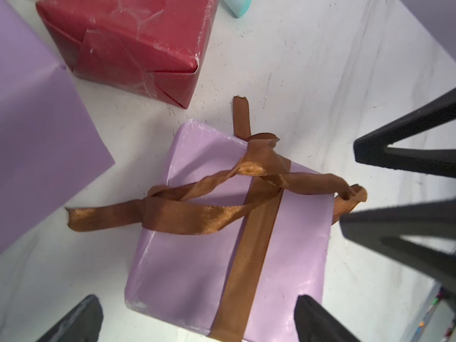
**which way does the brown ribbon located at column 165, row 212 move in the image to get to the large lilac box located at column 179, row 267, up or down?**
down

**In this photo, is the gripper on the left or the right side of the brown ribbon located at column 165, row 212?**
right

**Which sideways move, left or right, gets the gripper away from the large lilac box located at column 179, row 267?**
right

